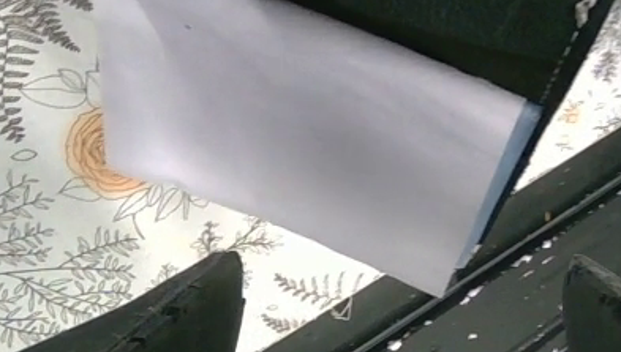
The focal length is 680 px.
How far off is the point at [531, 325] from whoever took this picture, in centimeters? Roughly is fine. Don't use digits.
thirty-six centimetres
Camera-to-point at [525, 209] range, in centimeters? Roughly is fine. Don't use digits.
thirty-six centimetres
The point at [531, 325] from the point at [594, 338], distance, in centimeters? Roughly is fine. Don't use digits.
twenty-six centimetres
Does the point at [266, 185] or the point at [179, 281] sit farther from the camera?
the point at [266, 185]
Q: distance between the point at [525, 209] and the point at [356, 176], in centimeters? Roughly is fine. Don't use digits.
twenty-five centimetres
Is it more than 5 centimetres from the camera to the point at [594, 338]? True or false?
true
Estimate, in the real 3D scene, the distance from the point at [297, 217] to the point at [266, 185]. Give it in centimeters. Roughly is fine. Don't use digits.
one centimetre
